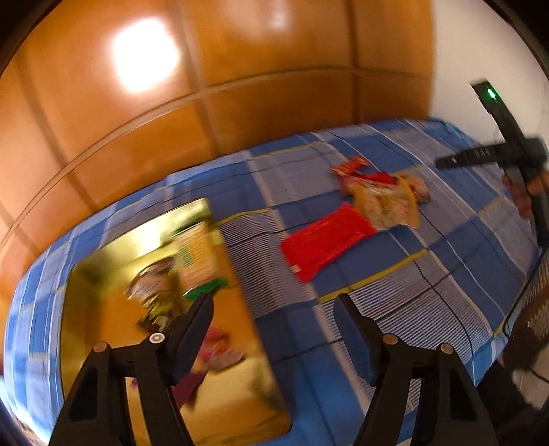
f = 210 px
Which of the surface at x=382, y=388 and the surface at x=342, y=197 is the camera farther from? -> The surface at x=342, y=197
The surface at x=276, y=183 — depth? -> About 34.8 centimetres
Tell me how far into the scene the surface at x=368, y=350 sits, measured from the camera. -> About 6.4 centimetres
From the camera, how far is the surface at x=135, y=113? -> About 31.7 centimetres
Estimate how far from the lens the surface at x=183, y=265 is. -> About 23.9 centimetres
